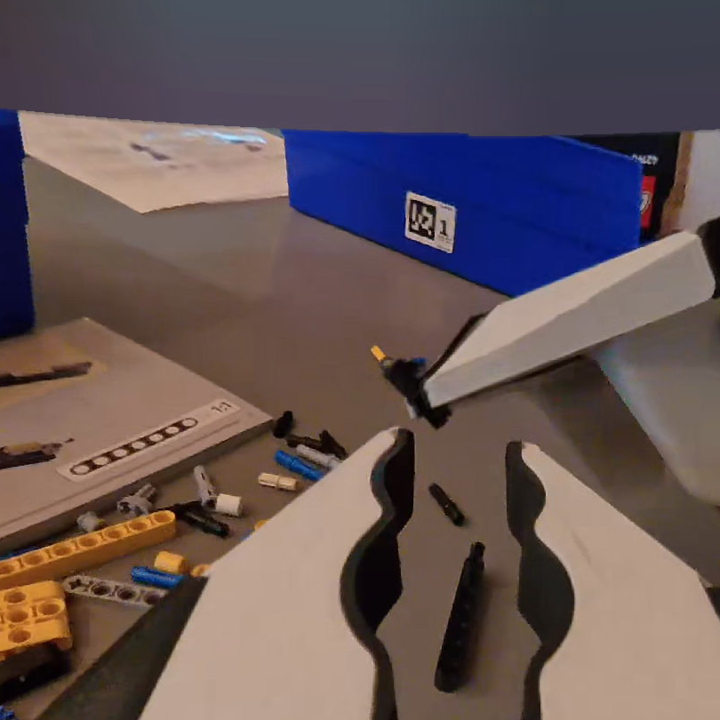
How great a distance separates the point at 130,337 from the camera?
387 millimetres

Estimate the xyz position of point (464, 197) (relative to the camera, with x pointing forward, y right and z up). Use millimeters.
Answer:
(479, 70, 98)

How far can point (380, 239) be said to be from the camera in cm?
54.6

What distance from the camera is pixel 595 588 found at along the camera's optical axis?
3.38 inches

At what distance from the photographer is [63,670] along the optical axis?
0.661 feet

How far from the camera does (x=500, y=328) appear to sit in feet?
0.485

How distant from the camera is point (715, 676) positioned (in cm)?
7.0

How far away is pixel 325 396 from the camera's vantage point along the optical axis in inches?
13.85

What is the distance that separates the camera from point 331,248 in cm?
52.9

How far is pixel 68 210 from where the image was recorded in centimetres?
54.0
